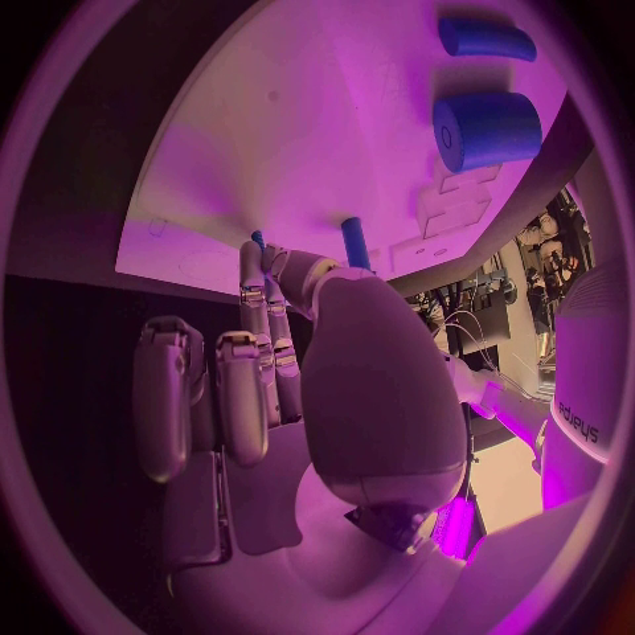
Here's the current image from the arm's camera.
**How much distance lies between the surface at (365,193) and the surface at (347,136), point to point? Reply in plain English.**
About 1.9 in.

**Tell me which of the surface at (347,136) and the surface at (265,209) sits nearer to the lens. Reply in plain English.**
Should be the surface at (347,136).

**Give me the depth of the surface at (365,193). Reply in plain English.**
4.6 in.

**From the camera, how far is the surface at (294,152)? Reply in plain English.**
Looks like 3.2 in.

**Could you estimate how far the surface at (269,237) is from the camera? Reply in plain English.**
Approximately 5.8 in.

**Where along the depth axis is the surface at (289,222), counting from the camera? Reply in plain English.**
Somewhere near 5.3 in.

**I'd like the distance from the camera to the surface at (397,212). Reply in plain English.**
It's about 5.6 in away.

